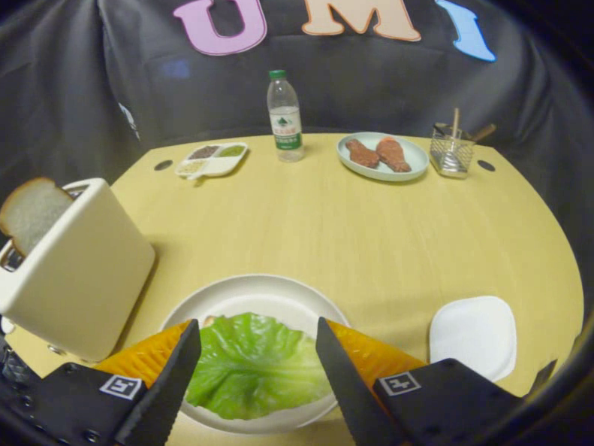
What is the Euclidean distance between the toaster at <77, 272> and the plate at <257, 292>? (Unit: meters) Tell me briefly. About 0.208 meters.
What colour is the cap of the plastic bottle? The bottle cap is green.
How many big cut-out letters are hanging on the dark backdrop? There are three letters on the backdrop.
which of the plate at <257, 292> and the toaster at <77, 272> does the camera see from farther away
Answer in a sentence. The plate is farther.
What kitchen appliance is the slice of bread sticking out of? Toaster
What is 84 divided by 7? It is 12
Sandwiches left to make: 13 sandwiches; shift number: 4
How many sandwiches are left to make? There are 13 sandwiches left to make.
